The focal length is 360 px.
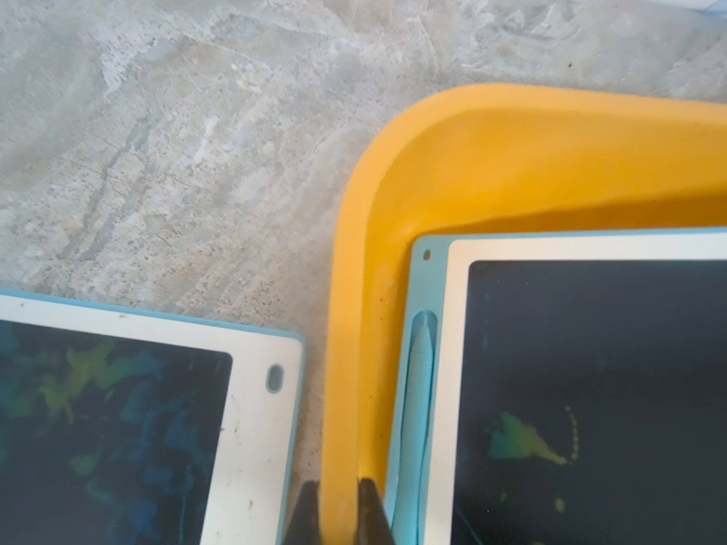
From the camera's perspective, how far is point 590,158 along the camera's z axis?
143 millimetres

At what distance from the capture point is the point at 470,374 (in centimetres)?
13.8

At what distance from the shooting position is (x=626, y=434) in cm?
12.3

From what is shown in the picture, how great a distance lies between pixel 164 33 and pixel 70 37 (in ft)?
0.142

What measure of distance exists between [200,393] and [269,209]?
7.9cm

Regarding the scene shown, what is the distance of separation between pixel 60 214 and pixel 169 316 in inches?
2.53

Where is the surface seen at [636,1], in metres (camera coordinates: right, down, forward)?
(0.172, -0.160, 0.249)

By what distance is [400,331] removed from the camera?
159 millimetres

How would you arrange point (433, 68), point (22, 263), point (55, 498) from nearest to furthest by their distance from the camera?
point (55, 498) → point (22, 263) → point (433, 68)

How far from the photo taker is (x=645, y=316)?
0.127 meters

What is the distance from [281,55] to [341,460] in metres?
0.182

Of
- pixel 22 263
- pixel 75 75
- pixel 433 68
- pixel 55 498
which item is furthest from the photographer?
pixel 433 68

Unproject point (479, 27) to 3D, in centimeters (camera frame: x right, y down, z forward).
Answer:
(6.5, -13.0, 21.7)

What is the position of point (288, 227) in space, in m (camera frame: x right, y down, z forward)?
(-0.035, -0.019, 0.162)

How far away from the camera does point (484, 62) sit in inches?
8.28

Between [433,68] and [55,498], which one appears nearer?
[55,498]

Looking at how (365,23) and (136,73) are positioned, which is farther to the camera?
(365,23)

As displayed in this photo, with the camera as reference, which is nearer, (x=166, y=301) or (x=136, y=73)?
(x=166, y=301)

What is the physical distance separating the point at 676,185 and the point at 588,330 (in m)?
0.077

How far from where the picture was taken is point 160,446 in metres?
0.128

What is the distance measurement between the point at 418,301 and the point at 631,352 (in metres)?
0.074

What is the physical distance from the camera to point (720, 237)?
125mm

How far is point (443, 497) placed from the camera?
0.128m
